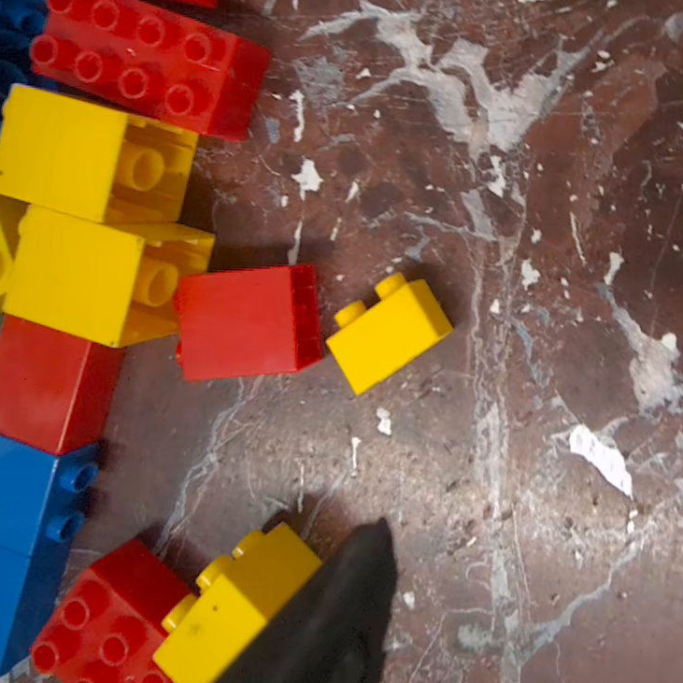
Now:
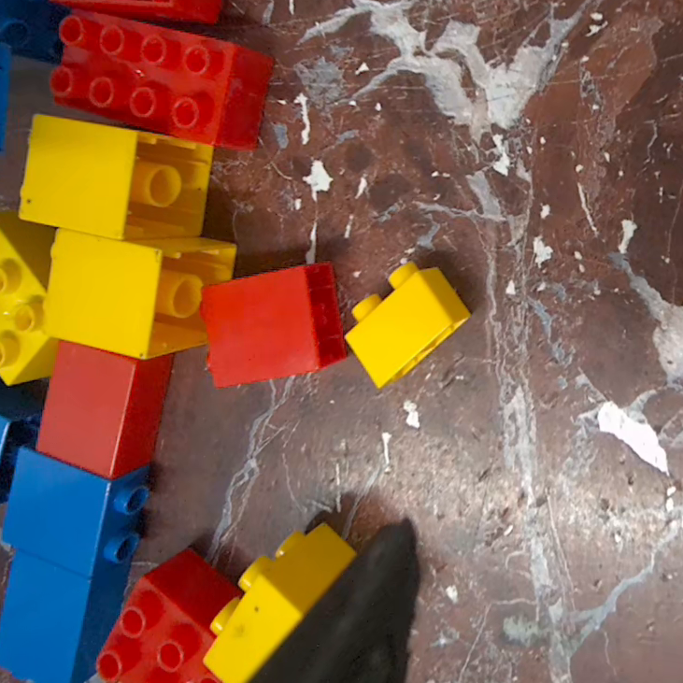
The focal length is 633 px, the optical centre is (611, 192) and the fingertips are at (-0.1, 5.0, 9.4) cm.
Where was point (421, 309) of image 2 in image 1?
[406, 320]
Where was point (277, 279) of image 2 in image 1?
[261, 277]
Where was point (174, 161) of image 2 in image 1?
[159, 145]
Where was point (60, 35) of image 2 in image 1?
[46, 2]
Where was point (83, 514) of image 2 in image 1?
[25, 490]
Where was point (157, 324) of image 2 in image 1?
[131, 313]
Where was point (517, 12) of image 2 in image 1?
[526, 39]
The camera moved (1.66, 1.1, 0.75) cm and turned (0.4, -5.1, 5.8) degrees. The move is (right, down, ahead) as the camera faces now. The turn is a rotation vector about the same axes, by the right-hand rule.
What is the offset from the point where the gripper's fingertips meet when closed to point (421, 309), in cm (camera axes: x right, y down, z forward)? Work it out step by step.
In image 1: (406, 320)
Lens distortion: small
Corrected for the turn = (406, 320) rotated by (-0.4, 5.1, -5.8) degrees = (480, 338)
Parallax in x = 480 - 421 = 59 px
Pixels from centre = 480 - 611 = -131 px
Depth = (focal length * move right - pixels from centre * move ahead) / parallax = (633 * 1.66 - (-131) * 0.75) / 59 = (1050.78 - (-98.25)) / 59 = 1149.03 / 59 = 19.5 cm
Right of the camera ~ -5.8 cm
Down from the camera ~ 3.4 cm
Offset = (right, down, depth) - fingertips = (-5.8, 3.4, 19.5) - (-0.1, 5.0, 9.4) = (-5.7, -1.6, 10.1) cm
Between the fingers? no
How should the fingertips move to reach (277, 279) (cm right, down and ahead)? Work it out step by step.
In image 1: (261, 277)
Lens distortion: small
Corrected for the turn = (261, 277) rotated by (-0.4, 5.1, -5.8) degrees = (341, 309)
Parallax in x = 341 - 277 = 64 px
Pixels from centre = 341 - 611 = -270 px
Depth = (focal length * move right - pixels from centre * move ahead) / parallax = (633 * 1.66 - (-270) * 0.75) / 64 = (1050.78 - (-202.5)) / 64 = 1253.28 / 64 = 19.6 cm
Right of the camera ~ -10.3 cm
Down from the camera ~ 2.5 cm
Offset = (right, down, depth) - fingertips = (-10.3, 2.5, 19.6) - (-0.1, 5.0, 9.4) = (-10.2, -2.5, 10.2) cm
Between the fingers? no
